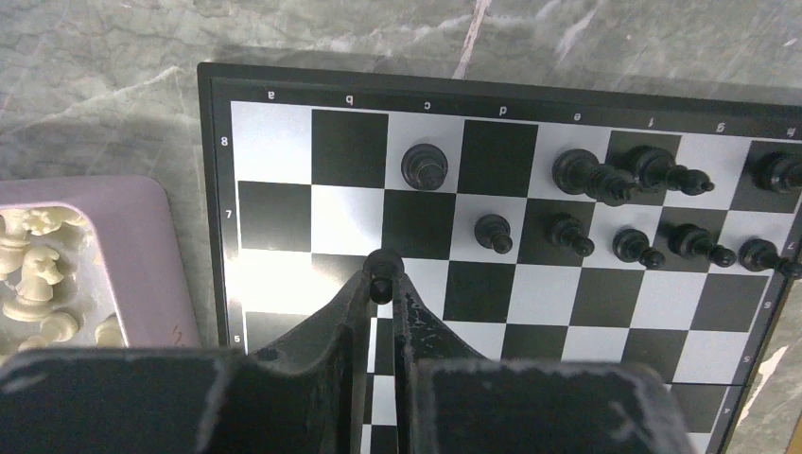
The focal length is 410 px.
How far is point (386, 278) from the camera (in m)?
0.151
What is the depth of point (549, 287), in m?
0.195
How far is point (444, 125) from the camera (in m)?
0.171
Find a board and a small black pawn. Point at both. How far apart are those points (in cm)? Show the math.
Board: at (313, 131), depth ≈ 17.0 cm
Small black pawn: at (633, 250), depth ≈ 18.2 cm
Offset across the image ≈ 14.9 cm
Depth offset = 18.2 - 17.0 = 1.2 cm
Total distance = √(offset across the image² + depth offset²) = √(14.9² + 1.2²) = 14.9 cm
